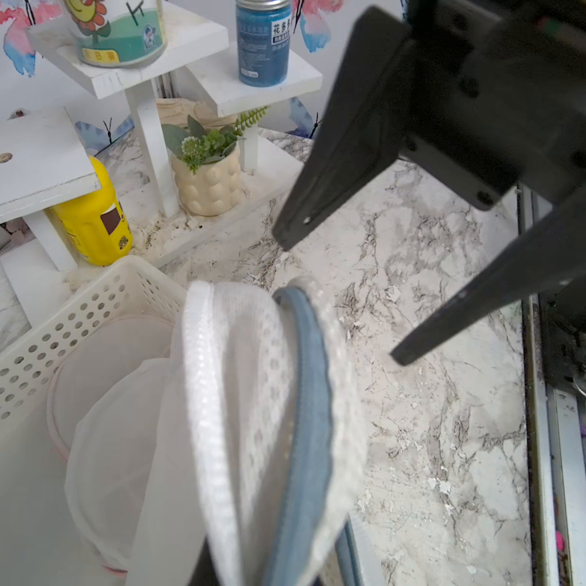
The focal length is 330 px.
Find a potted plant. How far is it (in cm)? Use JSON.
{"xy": [204, 161], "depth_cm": 42.3}
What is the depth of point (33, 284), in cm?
42.8
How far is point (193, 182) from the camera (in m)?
0.45
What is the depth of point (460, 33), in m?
0.10
